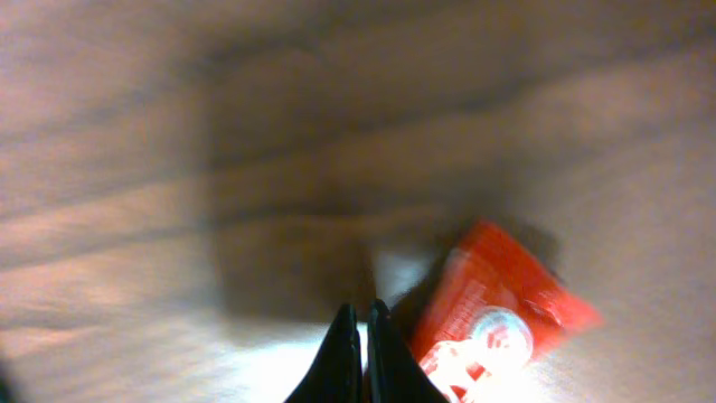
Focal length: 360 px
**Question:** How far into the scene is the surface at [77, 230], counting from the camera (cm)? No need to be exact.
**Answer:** I'd estimate 10 cm.

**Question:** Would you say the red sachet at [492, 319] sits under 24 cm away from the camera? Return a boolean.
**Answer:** True

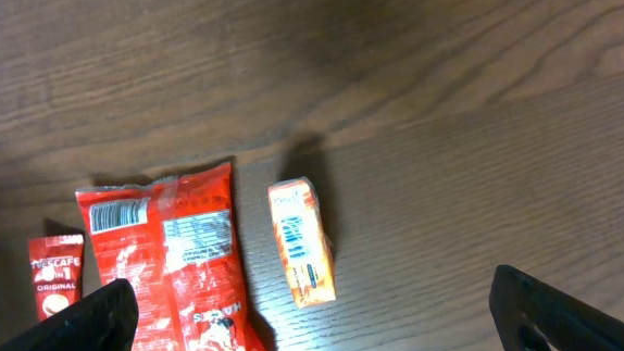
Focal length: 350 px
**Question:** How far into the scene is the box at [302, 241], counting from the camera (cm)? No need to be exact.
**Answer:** I'd estimate 21 cm.

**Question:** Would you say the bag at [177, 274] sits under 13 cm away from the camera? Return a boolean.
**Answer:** False

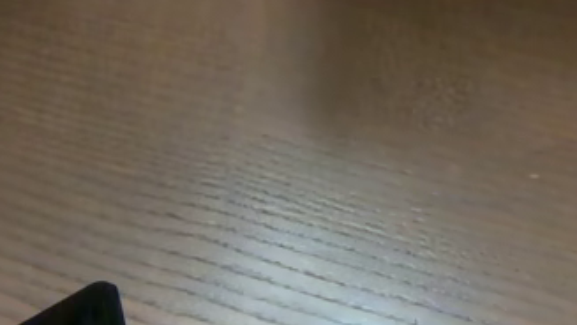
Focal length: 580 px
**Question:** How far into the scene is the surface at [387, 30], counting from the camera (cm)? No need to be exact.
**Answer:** I'd estimate 20 cm.

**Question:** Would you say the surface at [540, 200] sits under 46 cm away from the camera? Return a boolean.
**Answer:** True

